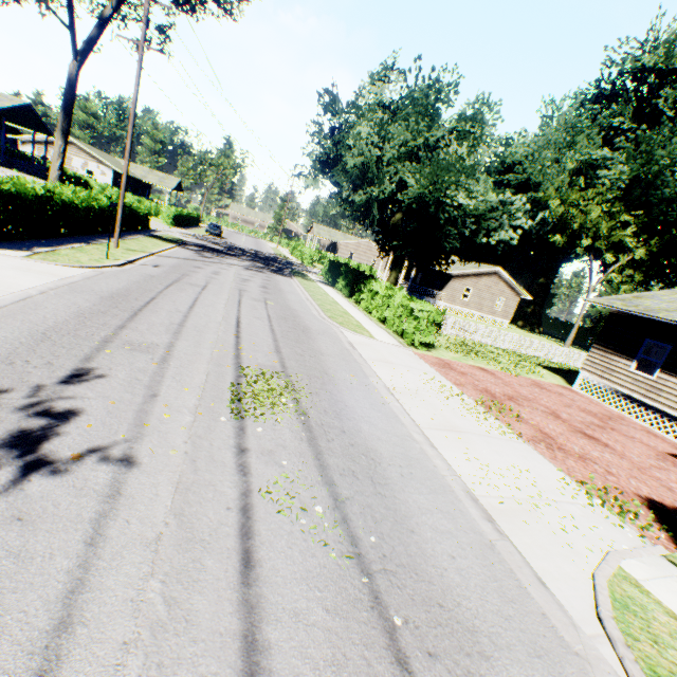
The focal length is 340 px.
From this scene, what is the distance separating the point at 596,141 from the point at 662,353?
3693 cm

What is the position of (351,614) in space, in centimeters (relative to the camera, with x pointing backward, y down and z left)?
(-328, 267, -13)

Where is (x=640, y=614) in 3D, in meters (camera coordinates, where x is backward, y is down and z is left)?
(-4.25, 3.46, -3.80)

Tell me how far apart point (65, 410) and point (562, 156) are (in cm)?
5770

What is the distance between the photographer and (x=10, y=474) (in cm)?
361

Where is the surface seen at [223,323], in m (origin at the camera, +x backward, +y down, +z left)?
(-10.81, -0.49, 3.67)

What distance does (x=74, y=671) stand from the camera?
2.34 meters

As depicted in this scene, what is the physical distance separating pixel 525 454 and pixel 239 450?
669 centimetres

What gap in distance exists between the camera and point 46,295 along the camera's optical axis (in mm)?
8562

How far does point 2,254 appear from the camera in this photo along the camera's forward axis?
1049 centimetres

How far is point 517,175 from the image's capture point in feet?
148

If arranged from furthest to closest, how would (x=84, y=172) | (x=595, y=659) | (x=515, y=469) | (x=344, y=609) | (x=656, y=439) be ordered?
1. (x=84, y=172)
2. (x=656, y=439)
3. (x=515, y=469)
4. (x=595, y=659)
5. (x=344, y=609)

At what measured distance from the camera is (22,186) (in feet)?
42.2

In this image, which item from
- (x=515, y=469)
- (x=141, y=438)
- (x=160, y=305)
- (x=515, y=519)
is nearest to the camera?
(x=141, y=438)

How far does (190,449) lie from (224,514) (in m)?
1.27

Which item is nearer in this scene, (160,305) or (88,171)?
(160,305)

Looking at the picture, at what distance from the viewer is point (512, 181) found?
46.1 m

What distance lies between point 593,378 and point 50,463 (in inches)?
812

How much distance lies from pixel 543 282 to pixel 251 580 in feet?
202

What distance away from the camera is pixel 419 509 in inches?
198

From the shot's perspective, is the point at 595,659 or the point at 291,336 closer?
the point at 595,659

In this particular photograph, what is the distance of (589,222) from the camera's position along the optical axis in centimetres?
3775
